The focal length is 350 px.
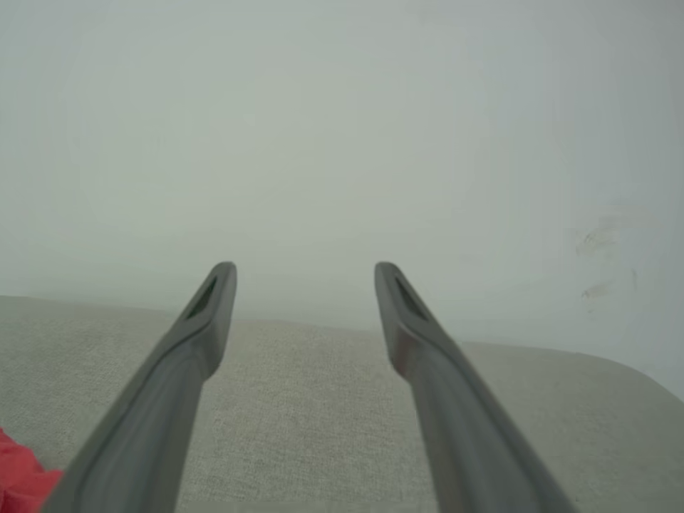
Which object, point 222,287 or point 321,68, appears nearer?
point 222,287

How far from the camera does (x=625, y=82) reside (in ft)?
1.723

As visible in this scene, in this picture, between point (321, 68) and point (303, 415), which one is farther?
point (321, 68)

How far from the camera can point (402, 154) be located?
584 mm

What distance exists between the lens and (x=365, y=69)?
21.66 inches

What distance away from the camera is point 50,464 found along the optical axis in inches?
9.55

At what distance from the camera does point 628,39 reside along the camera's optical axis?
0.507 m

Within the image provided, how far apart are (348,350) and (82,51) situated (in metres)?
0.713

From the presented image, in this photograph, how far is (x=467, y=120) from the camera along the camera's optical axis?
0.560m

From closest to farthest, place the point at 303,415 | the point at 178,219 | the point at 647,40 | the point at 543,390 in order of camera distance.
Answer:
1. the point at 303,415
2. the point at 543,390
3. the point at 647,40
4. the point at 178,219

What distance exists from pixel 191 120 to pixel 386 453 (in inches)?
23.52

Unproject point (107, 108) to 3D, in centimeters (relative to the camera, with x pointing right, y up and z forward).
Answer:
(-44.7, 28.3, 60.6)

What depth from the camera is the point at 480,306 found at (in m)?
0.651

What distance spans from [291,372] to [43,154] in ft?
2.343

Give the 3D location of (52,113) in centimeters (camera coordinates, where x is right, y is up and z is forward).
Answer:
(-57.9, 28.8, 61.8)

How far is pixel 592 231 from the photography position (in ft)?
1.953

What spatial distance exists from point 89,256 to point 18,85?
0.371m

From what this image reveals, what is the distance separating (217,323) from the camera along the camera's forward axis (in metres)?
0.083

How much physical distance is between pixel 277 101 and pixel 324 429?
1.651 ft

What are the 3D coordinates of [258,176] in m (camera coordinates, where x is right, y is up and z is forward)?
(-0.151, 0.147, 0.616)

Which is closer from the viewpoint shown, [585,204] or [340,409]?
[340,409]

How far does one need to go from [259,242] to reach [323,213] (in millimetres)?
137

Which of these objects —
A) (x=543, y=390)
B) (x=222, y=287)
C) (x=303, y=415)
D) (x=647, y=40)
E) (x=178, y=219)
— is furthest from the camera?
(x=178, y=219)
